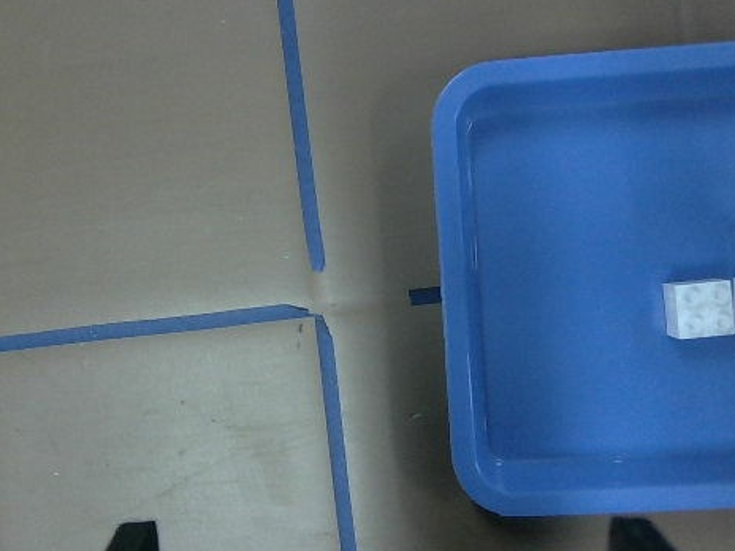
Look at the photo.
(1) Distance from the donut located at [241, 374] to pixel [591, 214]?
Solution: Can't see any donut.
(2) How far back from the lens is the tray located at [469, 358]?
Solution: Approximately 43.4 cm.
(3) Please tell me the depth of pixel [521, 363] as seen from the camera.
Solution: Approximately 46.5 cm.
